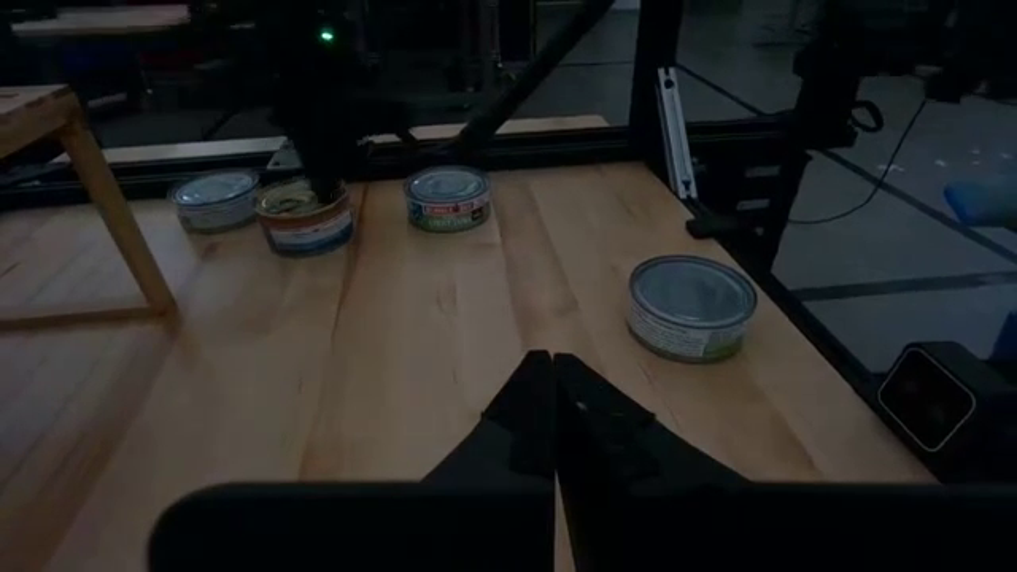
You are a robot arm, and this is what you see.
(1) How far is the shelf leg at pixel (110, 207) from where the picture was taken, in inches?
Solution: 13.5 in
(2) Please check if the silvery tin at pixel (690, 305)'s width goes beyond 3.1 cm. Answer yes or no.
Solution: yes
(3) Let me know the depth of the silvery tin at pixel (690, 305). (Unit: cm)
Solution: 34.3 cm
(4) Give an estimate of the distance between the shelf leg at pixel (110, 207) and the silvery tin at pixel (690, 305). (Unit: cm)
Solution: 39.5 cm
